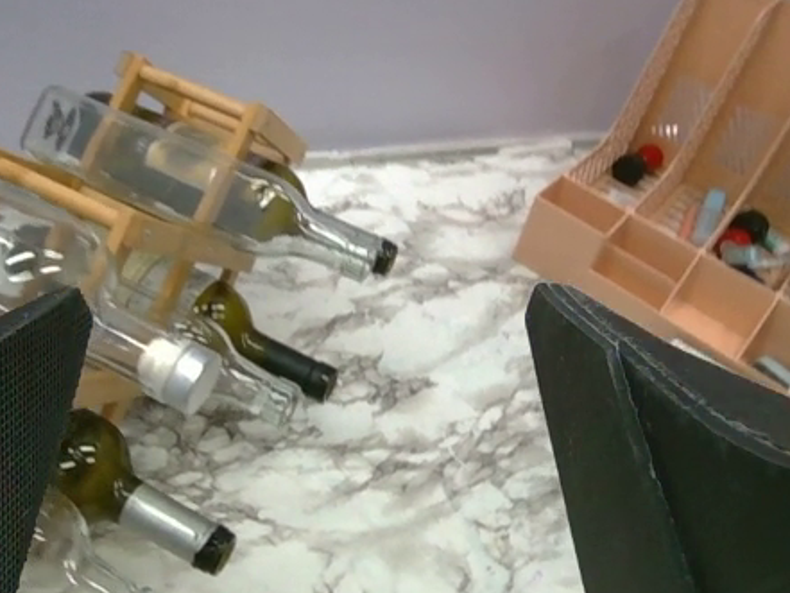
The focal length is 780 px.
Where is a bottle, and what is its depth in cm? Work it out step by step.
Position in the image: (151, 167)
Opposite edges: (29, 121), (394, 256)
Size in the image = sqrt((394 - 29)^2 + (256 - 121)^2) = 389 px
Physical size ≈ 28.2 cm
Depth = focal length * physical size / size in the image = 780 * 28.2 / 389 = 56.5 cm
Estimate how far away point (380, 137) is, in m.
0.992
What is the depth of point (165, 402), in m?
0.375
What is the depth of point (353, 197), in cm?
90.0
